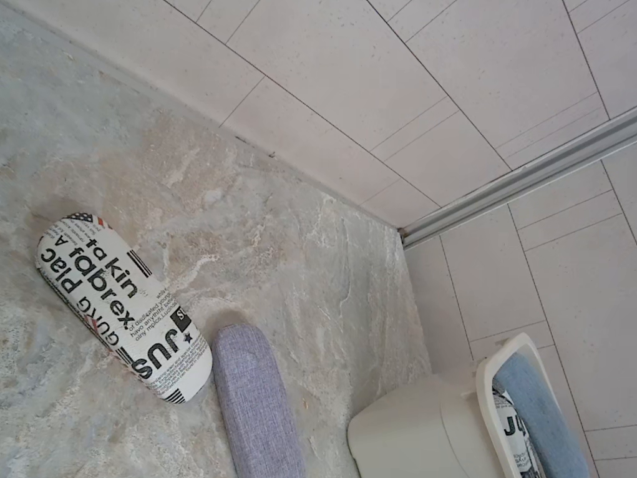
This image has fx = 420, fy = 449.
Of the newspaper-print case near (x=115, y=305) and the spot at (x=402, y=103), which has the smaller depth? That's the newspaper-print case near (x=115, y=305).
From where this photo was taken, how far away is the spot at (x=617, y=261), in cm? The spot at (x=617, y=261) sits about 65.3 cm away.
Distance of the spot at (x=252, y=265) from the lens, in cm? I'd say 45.4 cm.
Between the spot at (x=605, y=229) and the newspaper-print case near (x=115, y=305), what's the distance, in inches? Roughly 26.8 in.
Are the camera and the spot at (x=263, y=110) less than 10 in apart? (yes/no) no
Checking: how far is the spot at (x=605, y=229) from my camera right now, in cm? Looks like 67.4 cm.
